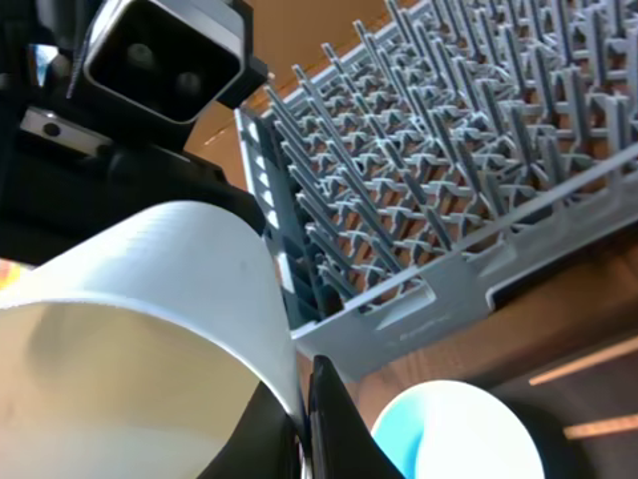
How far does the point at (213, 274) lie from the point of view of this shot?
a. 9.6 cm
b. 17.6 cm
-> a.
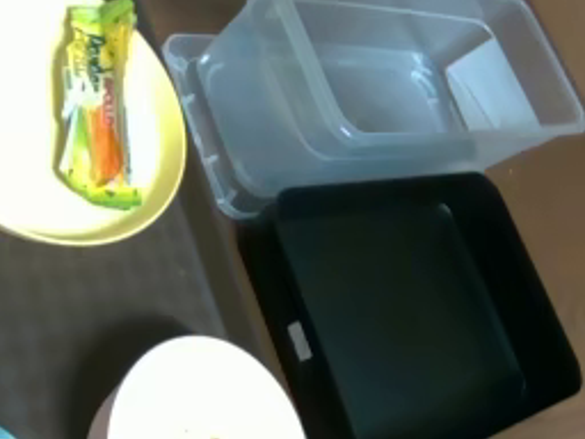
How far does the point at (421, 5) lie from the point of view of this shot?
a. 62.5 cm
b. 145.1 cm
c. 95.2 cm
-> a.
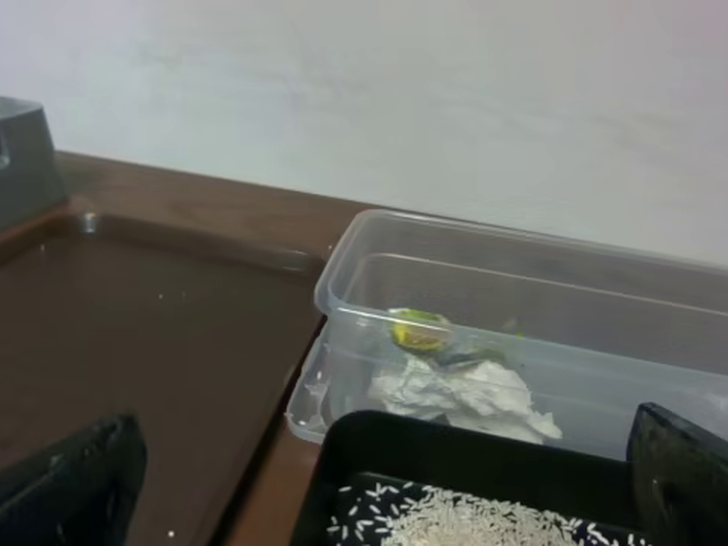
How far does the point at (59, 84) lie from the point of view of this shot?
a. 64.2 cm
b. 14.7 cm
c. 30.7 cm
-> a.
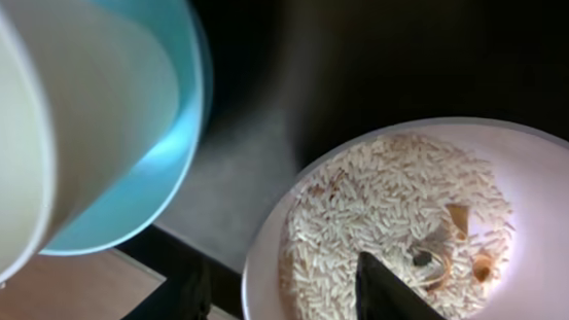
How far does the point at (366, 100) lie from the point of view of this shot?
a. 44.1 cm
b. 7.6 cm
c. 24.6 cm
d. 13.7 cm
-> d.
